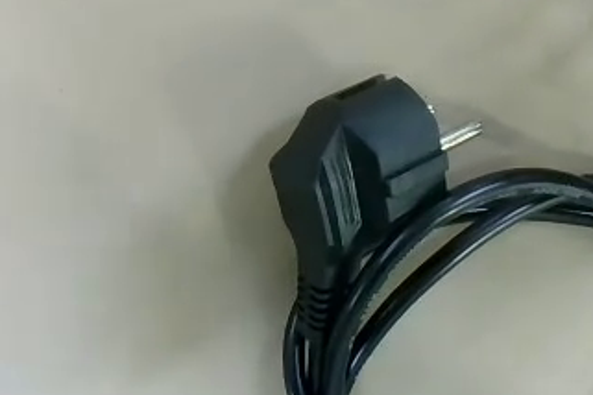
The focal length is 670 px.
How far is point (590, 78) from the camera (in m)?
0.18
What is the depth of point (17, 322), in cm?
19.2
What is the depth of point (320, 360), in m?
0.18
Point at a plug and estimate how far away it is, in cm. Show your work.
Position in the image: (364, 159)
Opposite edges: (292, 135), (392, 226)
Apparent size = √((392 − 292)² + (226 − 135)²) = 135 px
True size ≈ 3.2 cm
Distance = focal length × true size / apparent size = 670 × 3.2 / 135 = 15.9 cm
